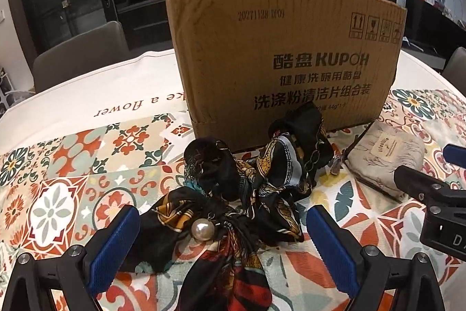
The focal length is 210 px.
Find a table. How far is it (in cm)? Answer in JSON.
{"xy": [74, 97], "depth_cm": 36.7}
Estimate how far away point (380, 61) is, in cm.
15.5
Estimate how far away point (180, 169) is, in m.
0.199
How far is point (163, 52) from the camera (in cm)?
46.9
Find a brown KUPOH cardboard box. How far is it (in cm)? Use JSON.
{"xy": [287, 59], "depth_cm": 14.3}
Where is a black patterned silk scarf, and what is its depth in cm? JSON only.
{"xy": [225, 223], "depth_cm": 13.9}
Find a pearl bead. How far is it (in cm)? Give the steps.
Position in the image: (203, 229)
Endpoints: (190, 230), (215, 230)
Apparent size = 215 - 190 = 25 px
Actual size ≈ 1.7 cm
Distance from the camera = focal length × actual size / apparent size = 210 × 1.7 / 25 = 14.3 cm
